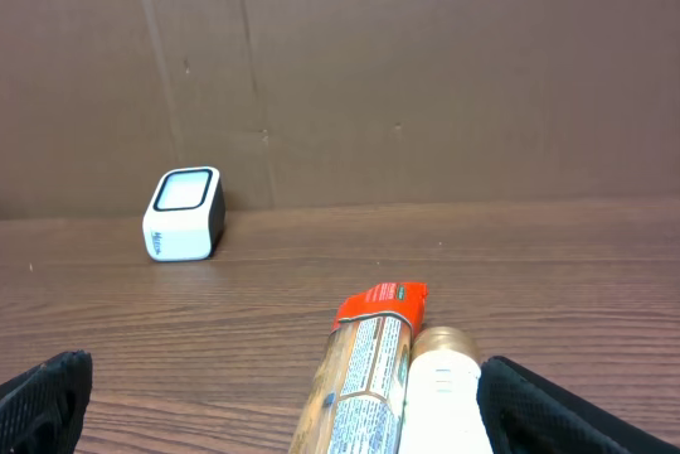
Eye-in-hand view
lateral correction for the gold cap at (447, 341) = Right.
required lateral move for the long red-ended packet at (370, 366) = Right.
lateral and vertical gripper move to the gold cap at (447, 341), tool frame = Right by 11.4 cm / down by 12.2 cm.
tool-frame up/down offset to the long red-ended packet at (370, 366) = Down by 11.9 cm.
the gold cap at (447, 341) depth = 28.7 cm.
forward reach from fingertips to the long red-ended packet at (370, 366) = 12.8 cm.
